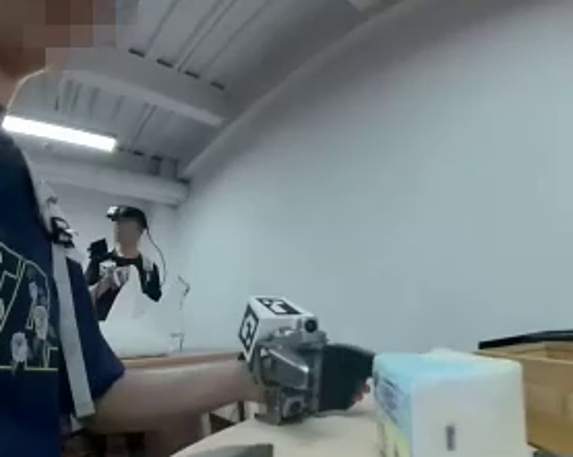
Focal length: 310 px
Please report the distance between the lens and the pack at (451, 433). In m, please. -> 0.13 meters
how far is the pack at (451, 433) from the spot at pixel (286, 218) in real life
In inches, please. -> 89 inches
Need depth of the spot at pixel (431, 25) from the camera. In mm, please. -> 1699 millimeters
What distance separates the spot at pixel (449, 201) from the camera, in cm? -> 135 centimeters
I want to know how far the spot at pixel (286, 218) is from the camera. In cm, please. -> 237 centimeters
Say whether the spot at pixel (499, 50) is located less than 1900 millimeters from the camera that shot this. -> Yes
